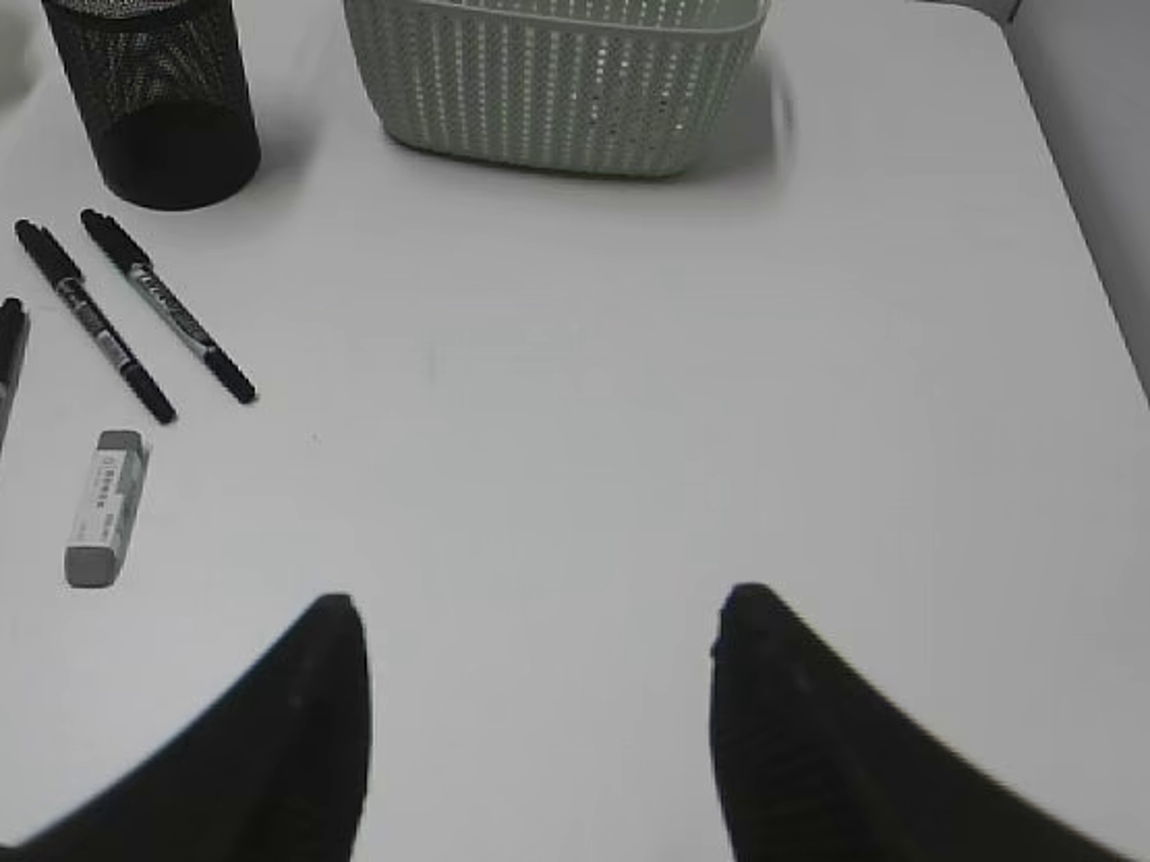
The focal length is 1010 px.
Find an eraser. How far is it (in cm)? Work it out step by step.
Location: (106, 508)
Endpoints: (86, 586), (128, 432)
Span in the image = sqrt((128 - 86)^2 + (586 - 432)^2) = 160 px
Physical span ≈ 6.1 cm
Distance from the camera = focal length * physical span / span in the image = 1010 * 6.1 / 160 = 38.5 cm
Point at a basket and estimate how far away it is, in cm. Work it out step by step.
Location: (554, 85)
Endpoints: (365, 90), (734, 90)
Span in the image = 734 - 365 = 369 px
Physical span ≈ 17.4 cm
Distance from the camera = focal length * physical span / span in the image = 1010 * 17.4 / 369 = 47.6 cm
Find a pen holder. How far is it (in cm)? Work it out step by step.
Location: (154, 92)
Endpoints: (79, 113), (246, 78)
Span in the image = sqrt((246 - 79)^2 + (113 - 78)^2) = 171 px
Physical span ≈ 7.3 cm
Distance from the camera = focal length * physical span / span in the image = 1010 * 7.3 / 171 = 43.1 cm
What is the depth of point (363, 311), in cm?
44.6
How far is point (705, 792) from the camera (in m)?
0.33
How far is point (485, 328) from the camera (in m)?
0.45
